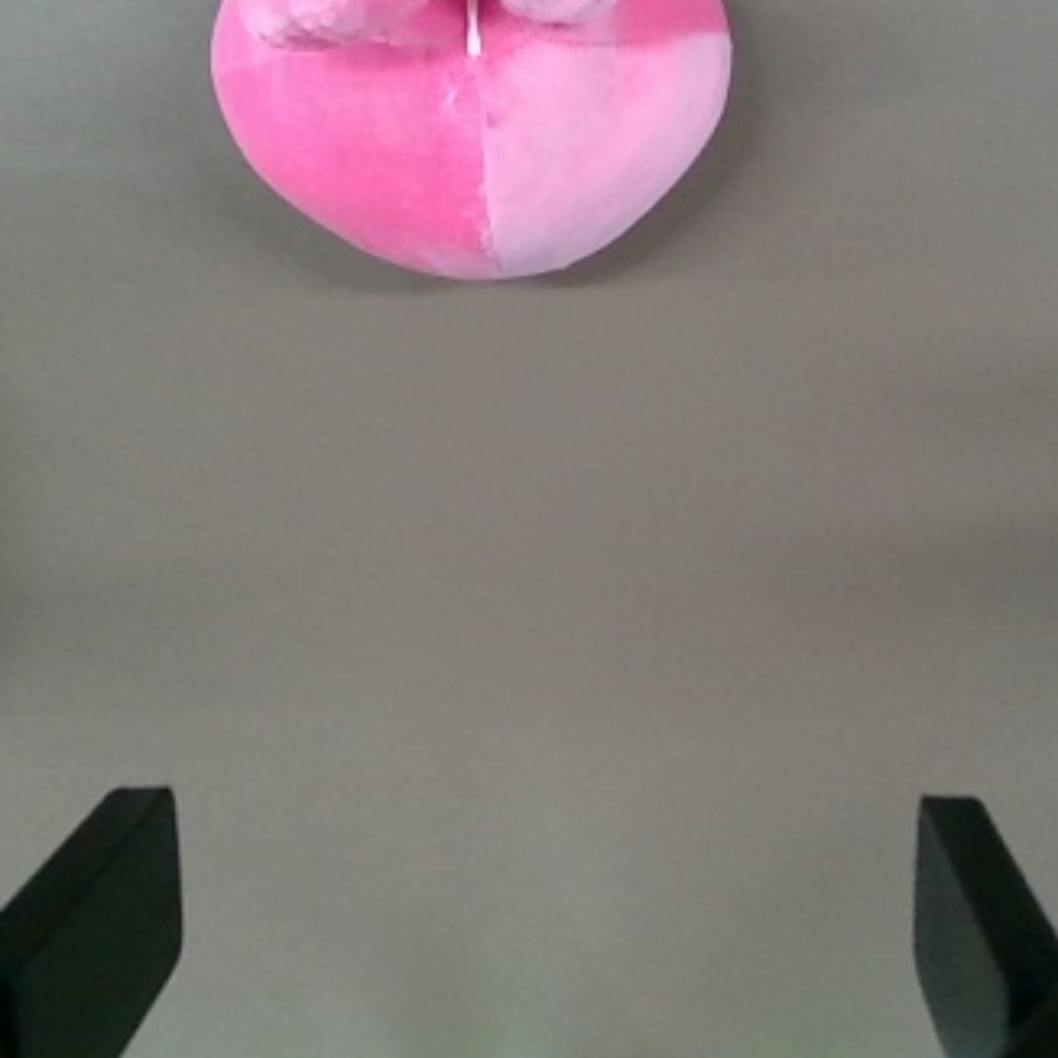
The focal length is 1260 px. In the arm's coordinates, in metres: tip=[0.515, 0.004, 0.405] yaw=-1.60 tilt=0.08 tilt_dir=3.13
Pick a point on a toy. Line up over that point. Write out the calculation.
Toy: at (475, 43)
Where the gripper would land: (609, 327)
Error right in the image ≈ -0.037 m
Error up in the image ≈ 0.114 m
Image right, in the arm's axes = (cos(yaw), sin(yaw)) = (cos(-1.60), sin(-1.60)) = (-0.029, -1.000)
Image up, in the arm's axes = (-sin(yaw), cos(yaw)) = (1.000, -0.029)
Move = error right × image right + error up × image up = -0.037 × (-0.029, -1.000) + 0.114 × (1.000, -0.029) = (0.115, 0.034) m
Goal = tip + move = (0.515, 0.004) + (0.115, 0.034) = (0.630, 0.038) m
Distance to move = √(0.115² + 0.034²) = 0.120 m
Lined up before moving (within 0.02 m)? 0.120 ≥ 0.02, so no
